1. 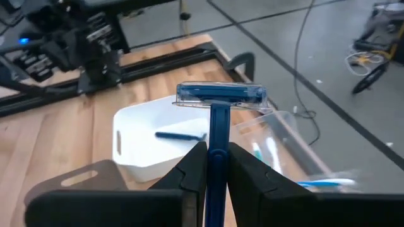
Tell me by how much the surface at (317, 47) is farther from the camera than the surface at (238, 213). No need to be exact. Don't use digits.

two hundred sixteen centimetres

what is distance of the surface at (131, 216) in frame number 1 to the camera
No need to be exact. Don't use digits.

three centimetres

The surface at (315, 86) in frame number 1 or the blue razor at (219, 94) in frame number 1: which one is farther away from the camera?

the surface at (315, 86) in frame number 1

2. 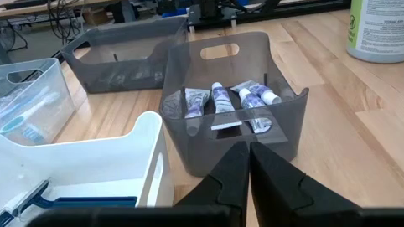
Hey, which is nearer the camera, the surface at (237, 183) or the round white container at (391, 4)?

the surface at (237, 183)

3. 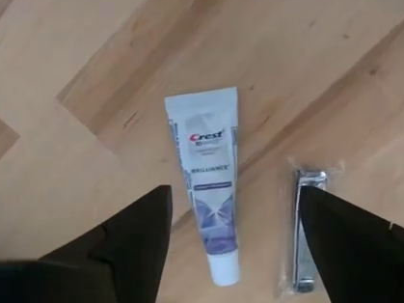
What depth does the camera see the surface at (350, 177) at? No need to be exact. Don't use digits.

seventeen centimetres

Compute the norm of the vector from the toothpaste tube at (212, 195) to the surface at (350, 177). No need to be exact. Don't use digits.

eight centimetres

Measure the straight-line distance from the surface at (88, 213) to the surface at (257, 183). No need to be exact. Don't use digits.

ten centimetres

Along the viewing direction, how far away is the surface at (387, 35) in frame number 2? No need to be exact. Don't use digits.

thirty-eight centimetres

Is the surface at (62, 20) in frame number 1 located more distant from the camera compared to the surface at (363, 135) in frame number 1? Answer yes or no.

no

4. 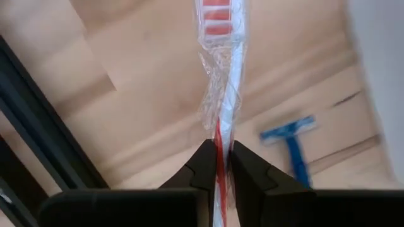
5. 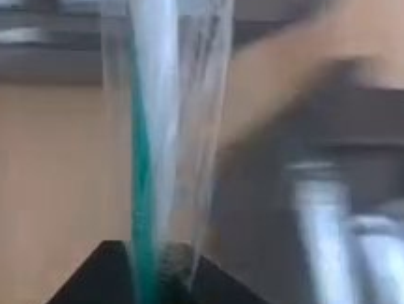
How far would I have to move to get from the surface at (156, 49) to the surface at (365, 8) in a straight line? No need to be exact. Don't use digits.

twenty centimetres

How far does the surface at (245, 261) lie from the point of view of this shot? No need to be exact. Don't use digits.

twenty-four centimetres

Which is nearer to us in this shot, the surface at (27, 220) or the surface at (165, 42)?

the surface at (165, 42)

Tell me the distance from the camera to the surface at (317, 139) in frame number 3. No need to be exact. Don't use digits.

sixteen centimetres

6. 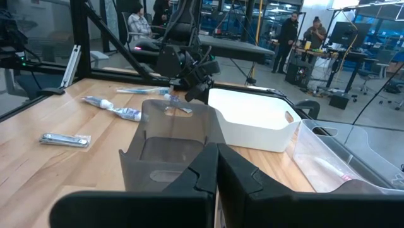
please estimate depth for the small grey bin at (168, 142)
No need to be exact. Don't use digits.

forty-two centimetres

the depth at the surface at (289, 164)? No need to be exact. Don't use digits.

forty-one centimetres

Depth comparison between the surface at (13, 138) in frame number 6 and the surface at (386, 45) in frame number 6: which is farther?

the surface at (386, 45) in frame number 6

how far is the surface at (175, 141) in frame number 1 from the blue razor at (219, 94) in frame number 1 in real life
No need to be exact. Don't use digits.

thirty-six centimetres

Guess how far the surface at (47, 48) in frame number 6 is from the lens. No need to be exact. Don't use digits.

seventy-five centimetres

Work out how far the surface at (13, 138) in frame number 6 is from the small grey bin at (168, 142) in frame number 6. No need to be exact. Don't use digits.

twenty-eight centimetres

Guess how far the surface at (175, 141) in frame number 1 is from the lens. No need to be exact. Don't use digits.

forty-four centimetres

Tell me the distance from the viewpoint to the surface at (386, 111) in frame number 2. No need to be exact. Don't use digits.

thirty-two centimetres

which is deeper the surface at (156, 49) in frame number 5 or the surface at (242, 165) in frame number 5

the surface at (242, 165) in frame number 5

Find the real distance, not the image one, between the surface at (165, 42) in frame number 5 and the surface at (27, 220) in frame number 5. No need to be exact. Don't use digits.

twelve centimetres

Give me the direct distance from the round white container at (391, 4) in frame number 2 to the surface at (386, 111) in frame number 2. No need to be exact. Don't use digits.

sixteen centimetres

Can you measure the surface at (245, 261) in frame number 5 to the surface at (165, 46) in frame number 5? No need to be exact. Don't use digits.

fourteen centimetres

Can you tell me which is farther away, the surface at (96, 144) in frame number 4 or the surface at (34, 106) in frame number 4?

the surface at (96, 144) in frame number 4

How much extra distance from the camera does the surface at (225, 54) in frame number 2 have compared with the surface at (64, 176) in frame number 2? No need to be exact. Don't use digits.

eleven centimetres

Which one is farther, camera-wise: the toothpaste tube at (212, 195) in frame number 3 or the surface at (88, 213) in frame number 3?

the surface at (88, 213) in frame number 3

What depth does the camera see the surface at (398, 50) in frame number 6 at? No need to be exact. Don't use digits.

three hundred eighty-three centimetres

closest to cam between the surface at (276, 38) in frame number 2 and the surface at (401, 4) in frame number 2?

the surface at (401, 4) in frame number 2

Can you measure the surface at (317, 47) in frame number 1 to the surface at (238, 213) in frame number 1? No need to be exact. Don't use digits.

two hundred sixty-four centimetres

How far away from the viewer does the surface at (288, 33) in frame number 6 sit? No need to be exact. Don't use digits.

four hundred five centimetres

